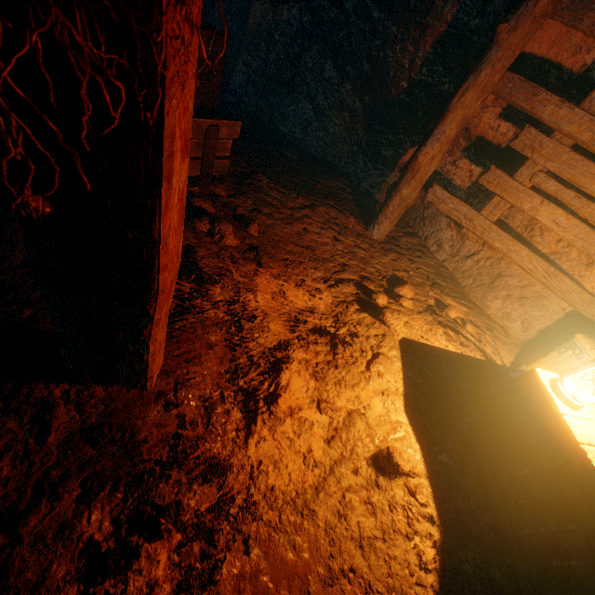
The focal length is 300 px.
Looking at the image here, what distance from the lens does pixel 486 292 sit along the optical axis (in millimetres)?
4402

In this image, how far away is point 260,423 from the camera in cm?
220

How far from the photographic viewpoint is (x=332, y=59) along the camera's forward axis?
5.03 metres

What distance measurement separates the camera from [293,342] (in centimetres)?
276

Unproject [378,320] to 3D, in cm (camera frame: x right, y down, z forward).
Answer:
(89, 25, 325)

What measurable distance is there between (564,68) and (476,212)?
5.54 feet

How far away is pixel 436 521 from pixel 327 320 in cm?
182

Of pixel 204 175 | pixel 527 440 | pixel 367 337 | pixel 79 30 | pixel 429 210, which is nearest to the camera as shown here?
pixel 79 30

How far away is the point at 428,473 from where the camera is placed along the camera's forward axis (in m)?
2.28

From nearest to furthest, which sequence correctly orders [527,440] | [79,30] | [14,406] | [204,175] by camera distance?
[79,30] < [14,406] < [527,440] < [204,175]

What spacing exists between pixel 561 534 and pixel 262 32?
736 centimetres

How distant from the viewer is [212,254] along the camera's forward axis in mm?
3102

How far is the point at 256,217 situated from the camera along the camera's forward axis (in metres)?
3.83

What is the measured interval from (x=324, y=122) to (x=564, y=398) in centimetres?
547

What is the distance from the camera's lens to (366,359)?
284cm

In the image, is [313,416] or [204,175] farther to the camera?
[204,175]

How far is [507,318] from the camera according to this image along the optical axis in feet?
13.8

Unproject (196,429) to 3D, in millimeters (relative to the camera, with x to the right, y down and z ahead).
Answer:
(-669, 879, 1974)

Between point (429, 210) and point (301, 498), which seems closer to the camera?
point (301, 498)

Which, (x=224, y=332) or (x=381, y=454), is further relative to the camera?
(x=224, y=332)

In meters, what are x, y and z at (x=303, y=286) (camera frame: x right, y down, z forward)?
(0.07, -0.12, 3.44)

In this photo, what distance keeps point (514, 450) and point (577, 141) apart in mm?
3283

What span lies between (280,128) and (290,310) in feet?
14.7
